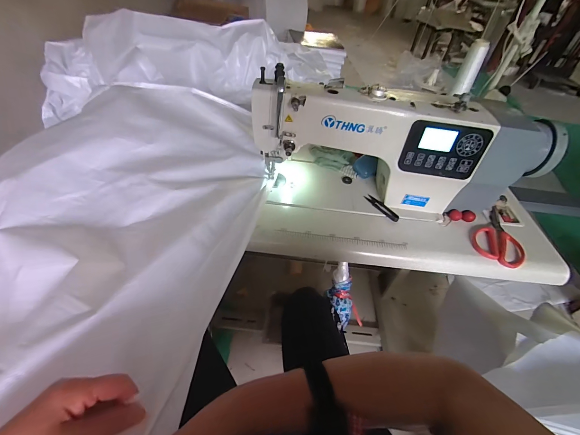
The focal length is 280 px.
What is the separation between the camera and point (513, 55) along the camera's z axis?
0.72 meters

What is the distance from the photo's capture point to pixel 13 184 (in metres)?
0.52

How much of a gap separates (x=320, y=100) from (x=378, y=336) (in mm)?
1084

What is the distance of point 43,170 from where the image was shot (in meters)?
0.54

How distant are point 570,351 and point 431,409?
59.8 cm

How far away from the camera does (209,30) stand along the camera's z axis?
1.32 m

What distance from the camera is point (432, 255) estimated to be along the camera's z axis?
58.6 centimetres

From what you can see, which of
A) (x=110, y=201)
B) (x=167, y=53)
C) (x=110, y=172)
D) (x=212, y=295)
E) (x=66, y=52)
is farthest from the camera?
(x=66, y=52)

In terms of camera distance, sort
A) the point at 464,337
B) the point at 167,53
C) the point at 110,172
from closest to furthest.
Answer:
the point at 110,172, the point at 464,337, the point at 167,53

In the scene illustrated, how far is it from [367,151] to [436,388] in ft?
1.40

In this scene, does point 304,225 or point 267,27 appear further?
point 267,27

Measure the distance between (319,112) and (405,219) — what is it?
31.5cm

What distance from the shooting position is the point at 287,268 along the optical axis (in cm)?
144.3

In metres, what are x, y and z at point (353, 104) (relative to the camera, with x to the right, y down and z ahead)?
(0.117, -0.210, 0.515)

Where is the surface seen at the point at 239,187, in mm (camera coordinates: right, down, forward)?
(-112, -66, 615)

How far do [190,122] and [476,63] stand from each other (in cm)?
83.3

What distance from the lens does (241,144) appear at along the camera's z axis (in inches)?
27.71

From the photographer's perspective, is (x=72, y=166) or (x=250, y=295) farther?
(x=250, y=295)

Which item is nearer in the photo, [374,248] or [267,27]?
[374,248]

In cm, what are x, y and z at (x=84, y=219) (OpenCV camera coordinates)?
(-35.4, 0.3, 47.9)

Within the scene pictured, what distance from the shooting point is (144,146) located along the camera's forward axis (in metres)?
0.62

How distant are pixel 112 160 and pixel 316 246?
46.0cm

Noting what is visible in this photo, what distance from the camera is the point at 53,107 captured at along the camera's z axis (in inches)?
55.78
